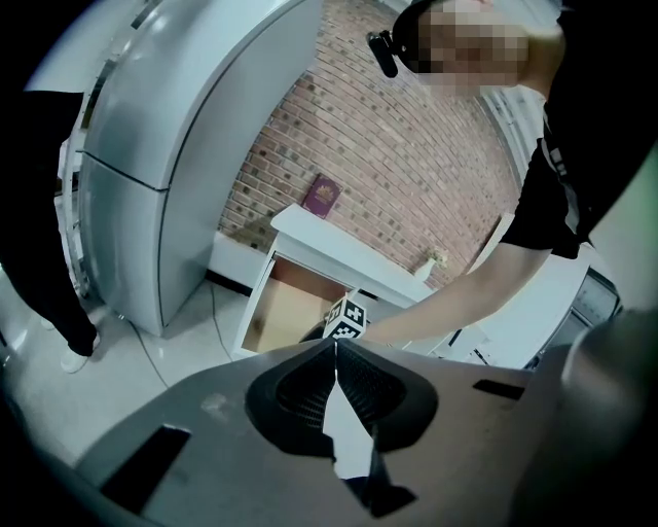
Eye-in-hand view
What's the depth of pixel column 226, row 278 in this frame, in mm? Just the number.
953
Any idea how far pixel column 235, row 261 is from pixel column 226, row 278, in mm? Just the number.
152
Taking depth into account, what's the distance between pixel column 231, row 245 and pixel column 308, row 140, in mm? Just the number.
777
Quick sanity check: pixel column 408, row 245 more than 500 mm out from the camera? (Y/N)
Y
Estimate depth: pixel column 235, row 261. Measure in mm. Just the number.
927
Report the depth value at pixel column 321, row 147. Measure in mm. Just the number.
754
Which is further off, pixel column 231, row 245 or pixel column 308, row 140?
pixel column 231, row 245
So how far away from us is pixel column 379, row 138 in this picture, in mm? Just the number.
766
